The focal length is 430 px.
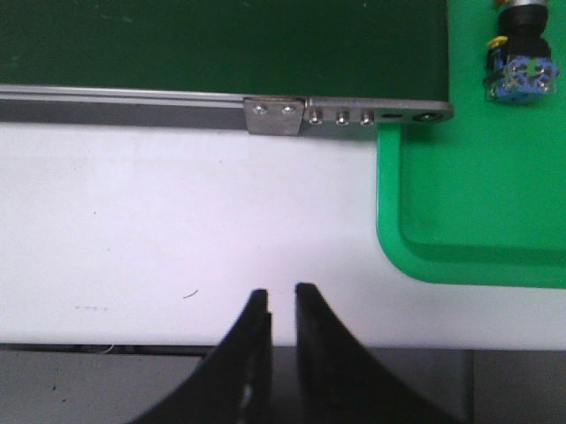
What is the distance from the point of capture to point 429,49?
0.774 feet

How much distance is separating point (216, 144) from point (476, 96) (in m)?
0.183

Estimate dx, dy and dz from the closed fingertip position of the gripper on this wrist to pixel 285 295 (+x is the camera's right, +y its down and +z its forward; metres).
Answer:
(0.000, 0.029, 0.167)

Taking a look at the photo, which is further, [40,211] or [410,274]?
[40,211]

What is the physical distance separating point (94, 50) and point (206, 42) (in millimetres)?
58

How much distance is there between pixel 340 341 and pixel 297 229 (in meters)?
0.199

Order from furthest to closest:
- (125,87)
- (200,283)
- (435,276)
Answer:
(200,283), (435,276), (125,87)

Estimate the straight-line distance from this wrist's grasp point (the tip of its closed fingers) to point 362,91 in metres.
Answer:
0.152

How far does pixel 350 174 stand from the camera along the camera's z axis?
0.969ft

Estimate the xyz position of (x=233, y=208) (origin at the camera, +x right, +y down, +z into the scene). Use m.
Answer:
(-0.031, 0.005, 0.290)

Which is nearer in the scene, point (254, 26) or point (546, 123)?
point (254, 26)

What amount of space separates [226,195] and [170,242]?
0.048 meters

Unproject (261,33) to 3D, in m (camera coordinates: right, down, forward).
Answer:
(-0.010, -0.090, 0.233)

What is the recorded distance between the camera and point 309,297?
0.110m

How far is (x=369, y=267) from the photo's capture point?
28.7 cm

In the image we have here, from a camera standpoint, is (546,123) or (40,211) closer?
(40,211)

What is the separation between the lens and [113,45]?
0.229 meters

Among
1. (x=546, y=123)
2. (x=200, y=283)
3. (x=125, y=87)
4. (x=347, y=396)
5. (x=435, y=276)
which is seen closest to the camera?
(x=347, y=396)

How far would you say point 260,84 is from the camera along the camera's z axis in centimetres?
23.1

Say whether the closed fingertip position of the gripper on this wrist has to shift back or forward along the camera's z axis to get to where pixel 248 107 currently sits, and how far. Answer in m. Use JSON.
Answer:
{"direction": "forward", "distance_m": 0.123}

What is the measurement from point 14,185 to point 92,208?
0.174 feet

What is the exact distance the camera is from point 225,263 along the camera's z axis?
0.285 meters

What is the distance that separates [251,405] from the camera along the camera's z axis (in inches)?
3.85

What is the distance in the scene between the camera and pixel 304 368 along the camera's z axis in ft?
0.381

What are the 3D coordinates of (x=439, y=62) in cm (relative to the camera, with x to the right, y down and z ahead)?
(8.6, -7.5, 23.6)

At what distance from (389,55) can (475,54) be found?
11.0cm

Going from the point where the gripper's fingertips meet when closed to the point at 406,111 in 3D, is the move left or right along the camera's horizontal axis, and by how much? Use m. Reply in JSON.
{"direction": "right", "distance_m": 0.066}
